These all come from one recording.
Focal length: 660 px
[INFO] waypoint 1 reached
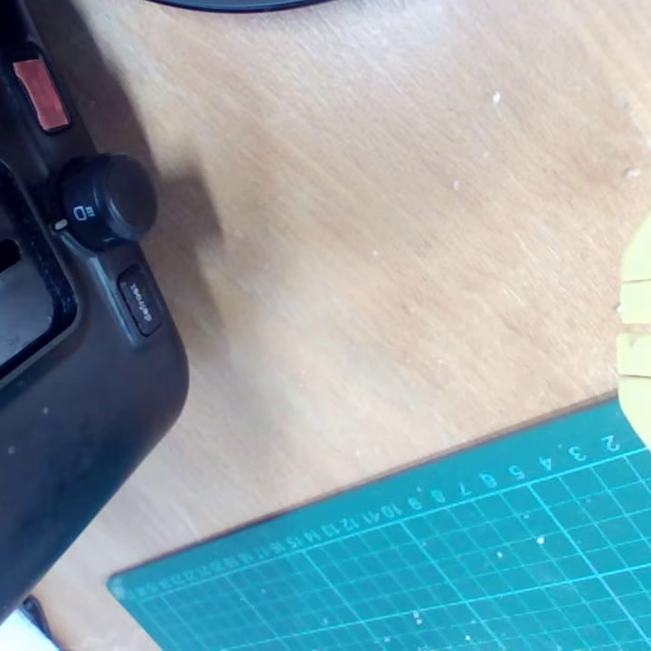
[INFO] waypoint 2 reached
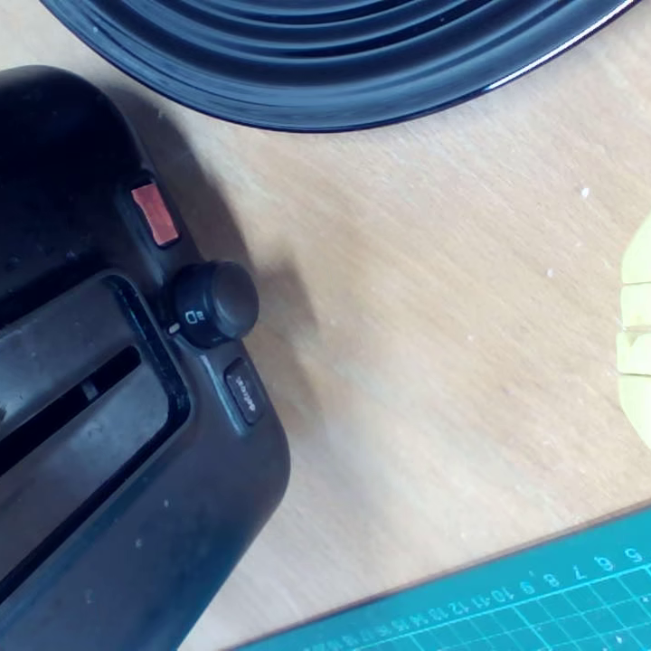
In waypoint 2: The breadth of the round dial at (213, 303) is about 46 mm.
